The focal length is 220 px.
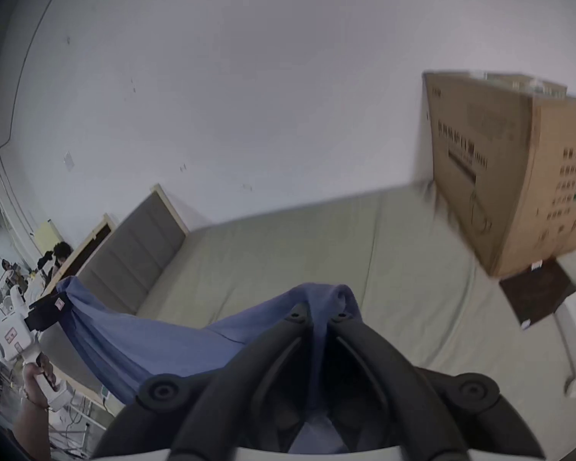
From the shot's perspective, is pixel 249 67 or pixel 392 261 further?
pixel 249 67

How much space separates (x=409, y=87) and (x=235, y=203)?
3.426 ft

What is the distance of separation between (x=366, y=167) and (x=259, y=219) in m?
0.61

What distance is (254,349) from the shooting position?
73 millimetres

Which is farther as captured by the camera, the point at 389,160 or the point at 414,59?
the point at 389,160

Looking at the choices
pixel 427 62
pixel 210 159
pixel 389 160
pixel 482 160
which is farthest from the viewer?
pixel 210 159

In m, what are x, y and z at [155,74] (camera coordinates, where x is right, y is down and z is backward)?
(-0.708, -0.761, -0.781)

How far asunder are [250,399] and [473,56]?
114.7cm

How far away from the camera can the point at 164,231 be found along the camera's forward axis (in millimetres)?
1212

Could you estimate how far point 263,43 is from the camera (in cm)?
65.2

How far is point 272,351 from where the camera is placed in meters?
0.07

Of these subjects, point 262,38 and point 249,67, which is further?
point 249,67

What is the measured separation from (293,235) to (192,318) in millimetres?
540

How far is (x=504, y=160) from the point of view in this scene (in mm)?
297

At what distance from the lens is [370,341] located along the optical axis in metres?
0.07

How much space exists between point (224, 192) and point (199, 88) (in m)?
0.56

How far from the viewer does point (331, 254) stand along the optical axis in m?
0.76

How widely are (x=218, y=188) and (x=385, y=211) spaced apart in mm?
868

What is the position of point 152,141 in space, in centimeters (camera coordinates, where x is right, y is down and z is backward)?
(-80.3, -48.9, -103.8)

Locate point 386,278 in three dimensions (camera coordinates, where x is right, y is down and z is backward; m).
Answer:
(0.292, 0.148, -0.597)

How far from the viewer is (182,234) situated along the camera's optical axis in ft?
4.43

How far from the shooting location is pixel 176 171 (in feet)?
3.73

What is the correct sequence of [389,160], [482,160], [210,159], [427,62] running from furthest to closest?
[210,159], [389,160], [427,62], [482,160]
